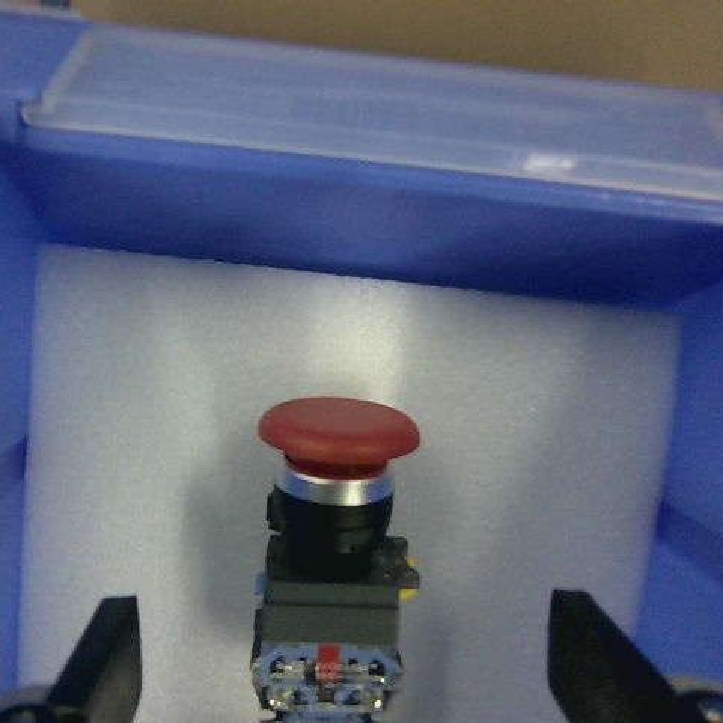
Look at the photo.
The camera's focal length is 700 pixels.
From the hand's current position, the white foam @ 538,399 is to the right.
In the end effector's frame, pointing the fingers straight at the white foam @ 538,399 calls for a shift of 6 centimeters to the right and 4 centimeters up.
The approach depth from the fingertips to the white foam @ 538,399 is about 4 centimeters.
